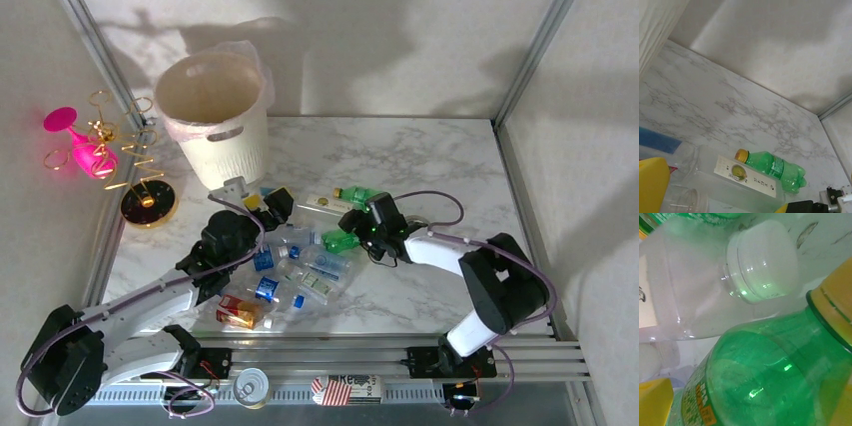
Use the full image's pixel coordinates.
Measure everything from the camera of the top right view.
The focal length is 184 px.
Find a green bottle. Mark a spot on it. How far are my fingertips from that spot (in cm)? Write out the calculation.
Where the fingertips would meet: pixel (760, 168), depth: about 9.5 cm
Green bottle: pixel (780, 169), depth: about 36.3 cm
Forward = object depth - fingertip depth = 36.3 - 9.5 = 26.8 cm
Right of the fingertips: about 4.3 cm
Down from the fingertips: about 8.6 cm
Distance = sqrt(forward^2 + right^2 + down^2) = sqrt(26.8^2 + 4.3^2 + 8.6^2) = 28.5 cm
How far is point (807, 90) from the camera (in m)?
0.749
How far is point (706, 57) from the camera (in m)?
0.547
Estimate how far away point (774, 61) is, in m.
0.607
